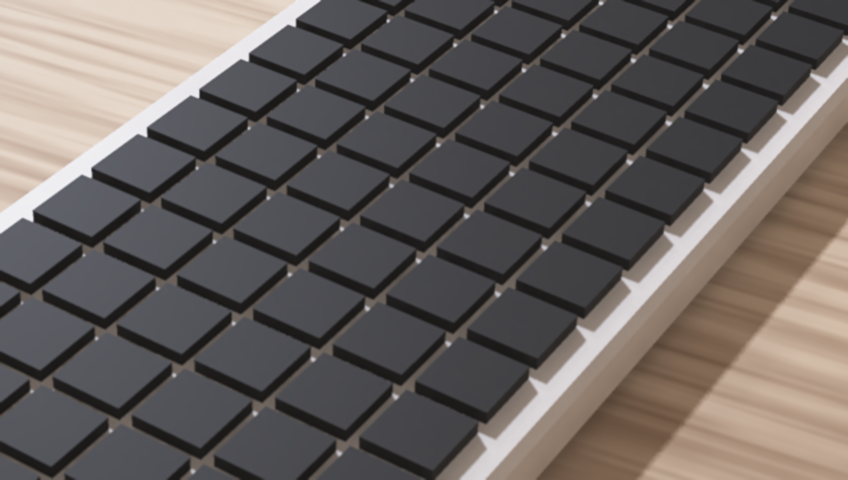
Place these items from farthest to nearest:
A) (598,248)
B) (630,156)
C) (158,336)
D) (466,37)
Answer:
(466,37), (630,156), (598,248), (158,336)

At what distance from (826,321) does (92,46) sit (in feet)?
0.64

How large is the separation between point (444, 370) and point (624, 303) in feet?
0.15

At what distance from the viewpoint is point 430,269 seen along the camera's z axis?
1.383ft

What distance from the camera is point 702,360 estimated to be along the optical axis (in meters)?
0.43

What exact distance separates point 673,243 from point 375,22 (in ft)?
0.34

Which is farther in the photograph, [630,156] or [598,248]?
[630,156]

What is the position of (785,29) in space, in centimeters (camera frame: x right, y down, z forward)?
(8.8, -5.1, 50.2)

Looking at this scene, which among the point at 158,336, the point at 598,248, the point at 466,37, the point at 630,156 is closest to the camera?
the point at 158,336

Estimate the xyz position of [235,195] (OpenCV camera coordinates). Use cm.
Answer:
(-4.0, -0.9, 44.0)

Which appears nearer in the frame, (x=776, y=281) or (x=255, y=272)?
(x=255, y=272)

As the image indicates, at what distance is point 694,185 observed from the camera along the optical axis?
44.9 centimetres

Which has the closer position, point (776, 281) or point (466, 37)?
point (776, 281)

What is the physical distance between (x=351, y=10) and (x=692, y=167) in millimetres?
98

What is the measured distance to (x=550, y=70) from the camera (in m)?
0.48

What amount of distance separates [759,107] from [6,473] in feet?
0.65

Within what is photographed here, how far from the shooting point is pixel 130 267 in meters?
0.42

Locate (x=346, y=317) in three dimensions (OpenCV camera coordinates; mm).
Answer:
(-15, 15, 410)

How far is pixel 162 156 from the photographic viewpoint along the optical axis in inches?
17.73

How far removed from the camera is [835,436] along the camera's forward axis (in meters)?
0.41

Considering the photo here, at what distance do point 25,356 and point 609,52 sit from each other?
0.17 meters

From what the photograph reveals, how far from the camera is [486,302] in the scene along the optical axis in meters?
0.42

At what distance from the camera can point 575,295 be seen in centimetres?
41.7
